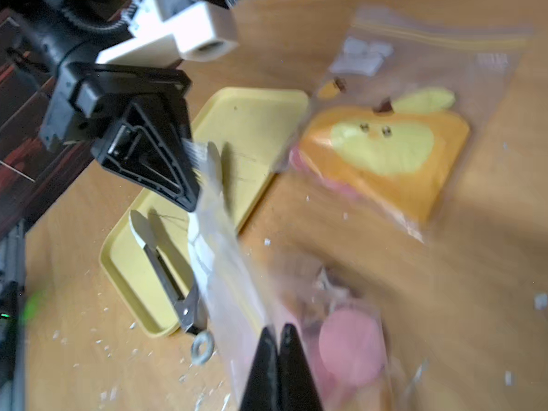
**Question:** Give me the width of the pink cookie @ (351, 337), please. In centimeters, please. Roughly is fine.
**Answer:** 4

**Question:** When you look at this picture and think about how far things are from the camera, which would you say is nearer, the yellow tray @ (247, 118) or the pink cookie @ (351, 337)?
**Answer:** pink cookie

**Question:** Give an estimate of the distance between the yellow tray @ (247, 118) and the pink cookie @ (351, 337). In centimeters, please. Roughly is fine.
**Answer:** 30

